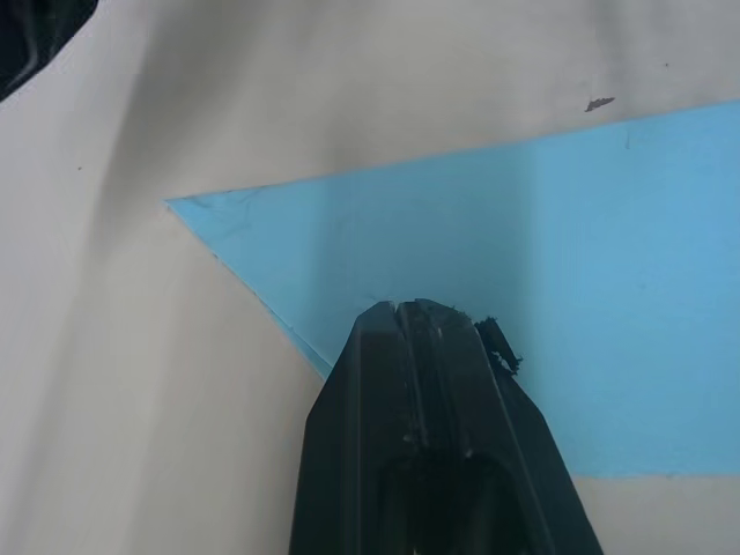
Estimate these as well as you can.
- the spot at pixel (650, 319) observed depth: 8.6cm
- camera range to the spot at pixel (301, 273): 11.0cm
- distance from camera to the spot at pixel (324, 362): 10.2cm
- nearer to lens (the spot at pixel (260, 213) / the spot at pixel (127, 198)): the spot at pixel (260, 213)
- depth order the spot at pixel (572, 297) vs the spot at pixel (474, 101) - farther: the spot at pixel (474, 101)
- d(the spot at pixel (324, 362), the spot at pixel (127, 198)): 8.8cm
